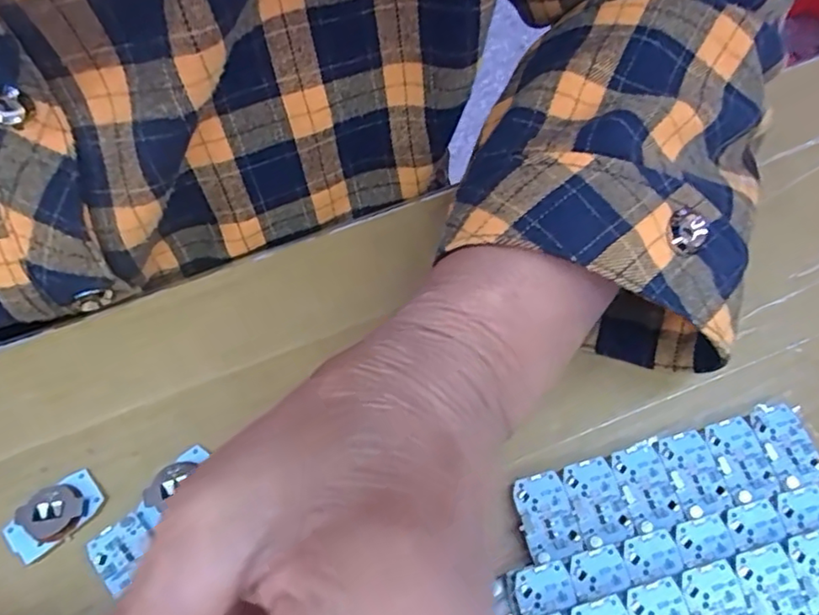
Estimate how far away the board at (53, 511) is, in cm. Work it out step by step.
Opposite edges: (8, 548), (95, 479)
Physical size ≈ 3.7 cm
Apparent size = √((95 - 8)² + (548 - 479)²) = 111 px
Focal length ≈ 590 px
Distance from the camera = focal length × physical size / apparent size = 590 × 3.7 / 111 = 19.7 cm
